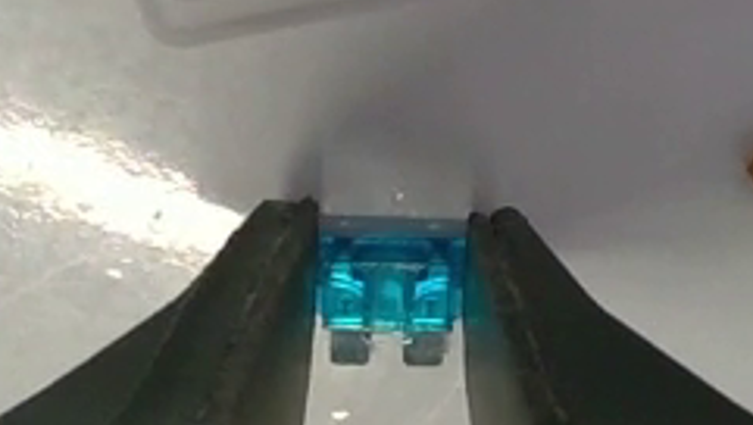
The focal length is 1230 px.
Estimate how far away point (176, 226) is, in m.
0.15
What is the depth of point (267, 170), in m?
0.15
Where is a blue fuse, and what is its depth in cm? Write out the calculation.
Location: (392, 276)
Edges: (390, 220), (390, 332)
Size in pixels = 332 - 220 = 112 px
Physical size: about 1.4 cm
Depth = focal length * physical size / size in pixels = 1230 * 1.4 / 112 = 15.4 cm
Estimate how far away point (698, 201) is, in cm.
15.1
